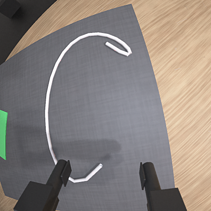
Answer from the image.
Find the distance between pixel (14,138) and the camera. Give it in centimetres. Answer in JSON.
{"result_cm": 24.7}
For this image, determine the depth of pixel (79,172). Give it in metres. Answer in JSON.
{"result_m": 0.199}
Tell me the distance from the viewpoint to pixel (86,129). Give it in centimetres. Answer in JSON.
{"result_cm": 19.9}
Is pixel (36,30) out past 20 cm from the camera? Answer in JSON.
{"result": true}
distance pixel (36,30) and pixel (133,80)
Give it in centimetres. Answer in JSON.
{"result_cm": 23.5}
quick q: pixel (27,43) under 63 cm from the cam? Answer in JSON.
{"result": true}
